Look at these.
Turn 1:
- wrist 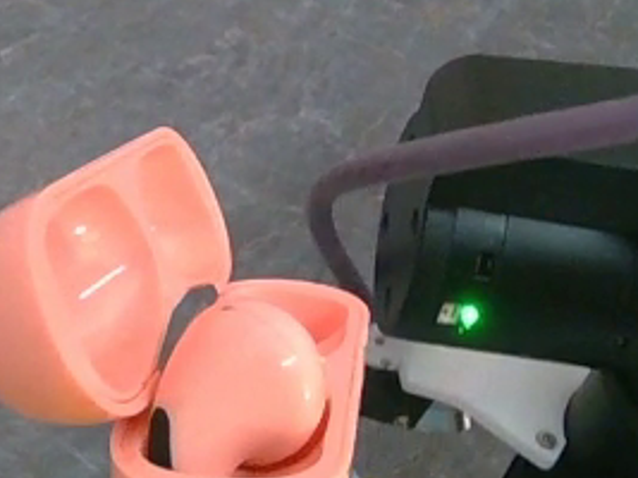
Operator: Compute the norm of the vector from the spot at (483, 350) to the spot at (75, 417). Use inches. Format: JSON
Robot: {"value_in": 6.4}
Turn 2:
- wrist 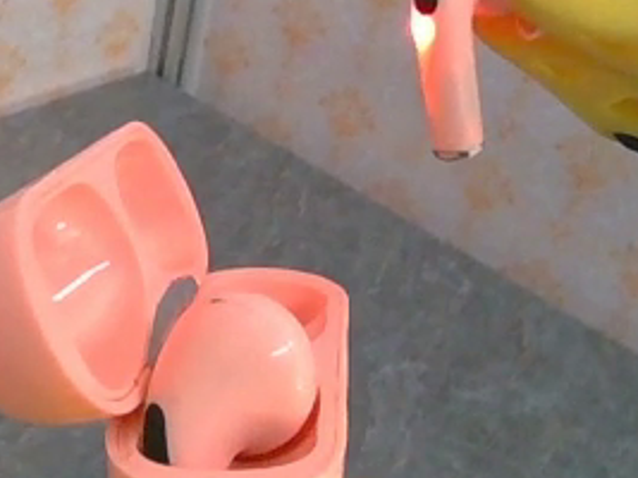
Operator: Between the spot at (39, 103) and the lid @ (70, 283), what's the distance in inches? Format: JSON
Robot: {"value_in": 30.1}
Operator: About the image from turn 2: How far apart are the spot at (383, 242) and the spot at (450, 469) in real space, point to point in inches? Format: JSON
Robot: {"value_in": 9.0}
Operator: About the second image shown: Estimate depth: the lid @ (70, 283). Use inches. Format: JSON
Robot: {"value_in": 3.4}
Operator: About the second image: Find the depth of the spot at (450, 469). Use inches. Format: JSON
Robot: {"value_in": 22.7}
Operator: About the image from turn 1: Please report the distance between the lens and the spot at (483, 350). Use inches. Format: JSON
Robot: {"value_in": 9.1}
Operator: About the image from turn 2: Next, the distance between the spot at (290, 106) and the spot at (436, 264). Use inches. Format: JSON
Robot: {"value_in": 9.0}
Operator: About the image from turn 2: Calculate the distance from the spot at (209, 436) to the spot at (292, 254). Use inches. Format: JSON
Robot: {"value_in": 25.0}
